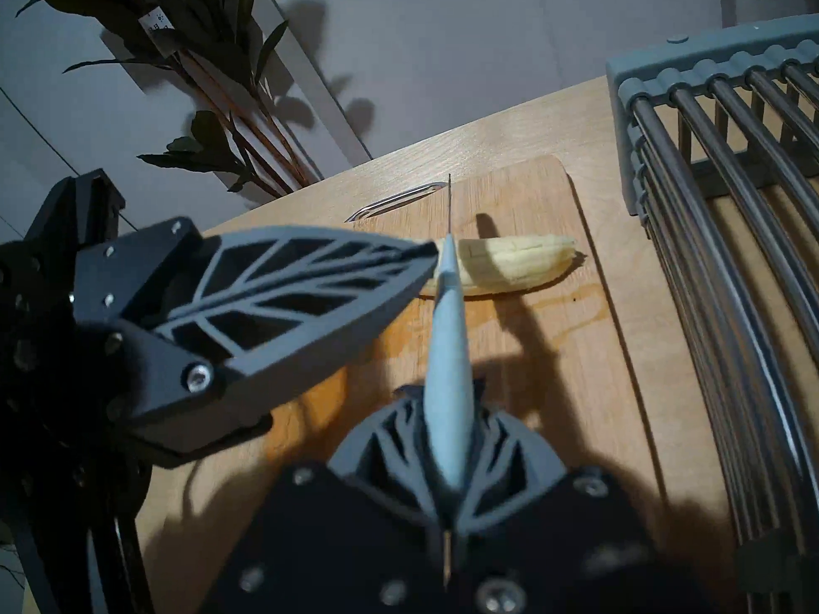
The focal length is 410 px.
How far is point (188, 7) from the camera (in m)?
0.96
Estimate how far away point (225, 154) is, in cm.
114.0
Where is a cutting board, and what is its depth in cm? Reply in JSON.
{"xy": [546, 352], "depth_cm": 18.4}
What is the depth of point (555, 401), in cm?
16.8
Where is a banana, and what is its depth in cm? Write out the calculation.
Pixel: (509, 263)
Endpoints: (515, 236), (518, 290)
Apparent span = √((518 − 515)² + (290 − 236)²) = 54 px
Actual span ≈ 2.7 cm
Distance from the camera = focal length × actual span ÷ apparent span = 410 × 2.7 ÷ 54 = 20.5 cm
